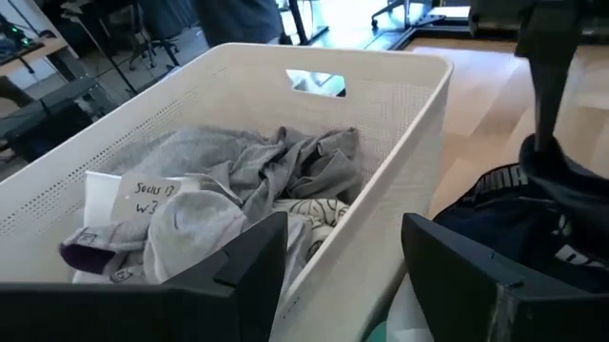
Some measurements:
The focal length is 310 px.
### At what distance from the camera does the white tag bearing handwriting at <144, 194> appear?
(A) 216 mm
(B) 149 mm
A

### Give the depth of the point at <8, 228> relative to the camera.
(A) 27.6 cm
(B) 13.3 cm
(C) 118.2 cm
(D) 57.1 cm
A

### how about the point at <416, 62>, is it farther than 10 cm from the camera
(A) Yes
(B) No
A

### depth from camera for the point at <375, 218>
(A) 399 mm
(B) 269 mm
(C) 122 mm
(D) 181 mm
D

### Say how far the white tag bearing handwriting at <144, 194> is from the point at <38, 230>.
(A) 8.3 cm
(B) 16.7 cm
B

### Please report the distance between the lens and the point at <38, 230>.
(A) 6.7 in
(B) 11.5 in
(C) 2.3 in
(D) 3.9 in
B

